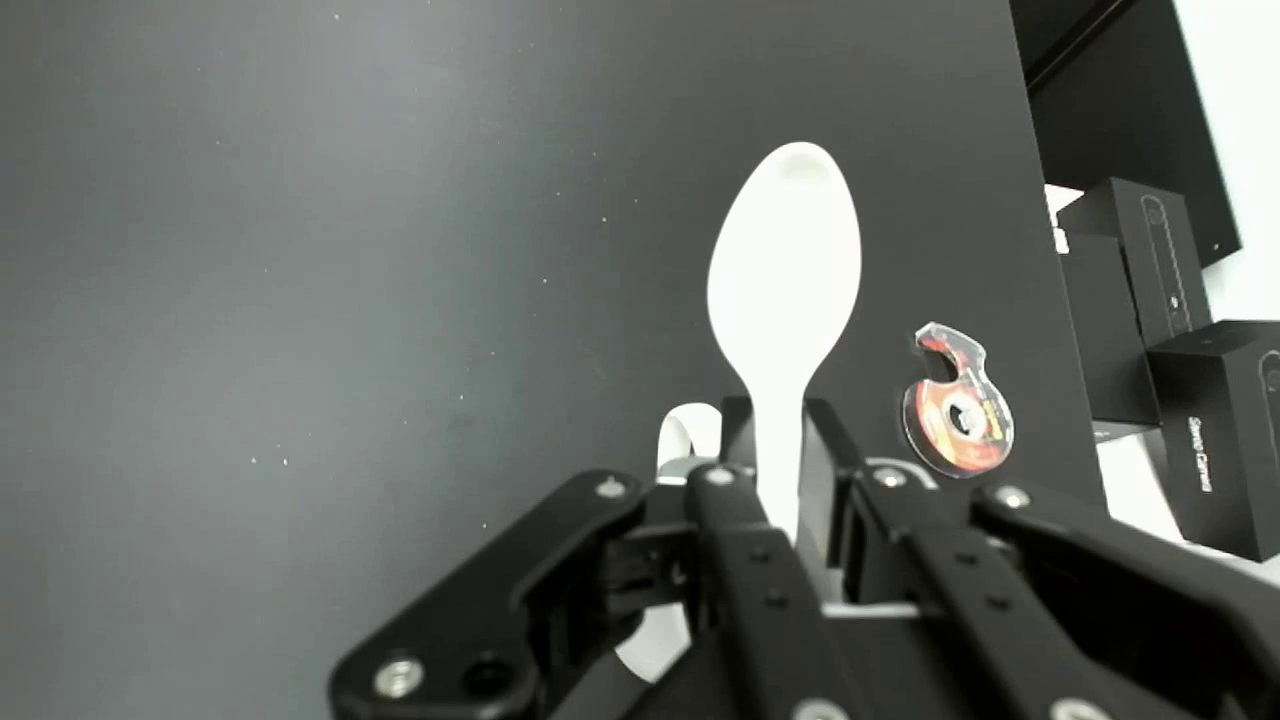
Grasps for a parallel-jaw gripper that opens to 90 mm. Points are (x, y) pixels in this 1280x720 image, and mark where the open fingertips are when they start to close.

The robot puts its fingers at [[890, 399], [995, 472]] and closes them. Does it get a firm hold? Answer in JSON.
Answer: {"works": true}

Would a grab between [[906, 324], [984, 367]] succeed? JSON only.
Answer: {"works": true}

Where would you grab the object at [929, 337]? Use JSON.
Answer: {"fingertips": [[920, 371], [986, 483]]}

